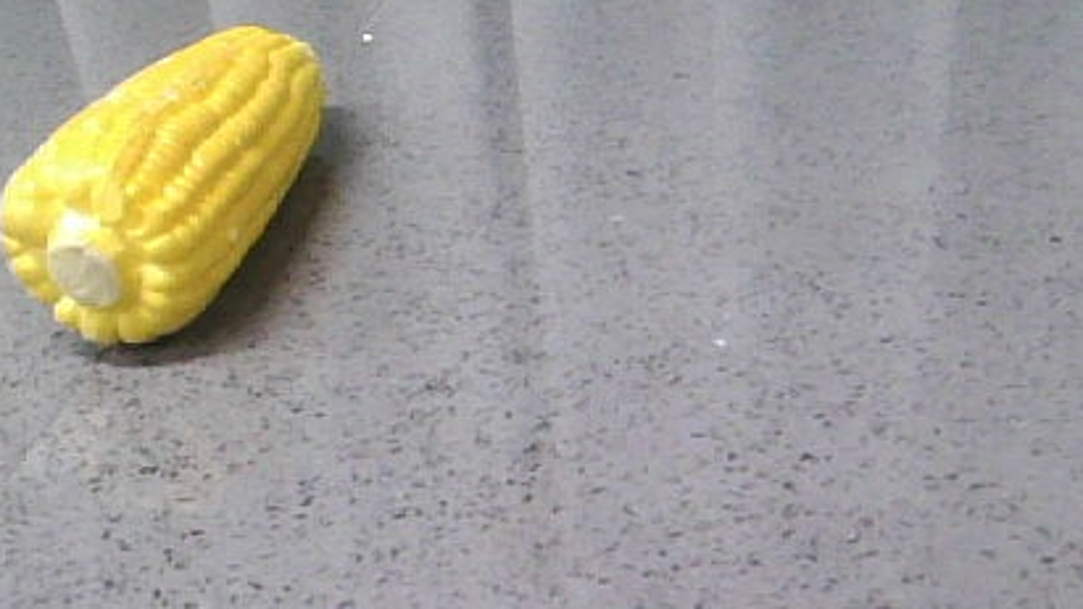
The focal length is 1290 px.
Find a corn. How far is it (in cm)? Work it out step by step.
Pixel: (135, 212)
Edge pixels: (100, 101), (246, 246)
Size in pixels = √((246 - 100)² + (246 - 101)²) = 206 px
Actual size ≈ 4.9 cm
Distance = focal length · actual size / size in pixels = 1290 · 4.9 / 206 = 30.7 cm
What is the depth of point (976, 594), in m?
0.221
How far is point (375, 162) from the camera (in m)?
0.416
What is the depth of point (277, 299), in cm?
33.3
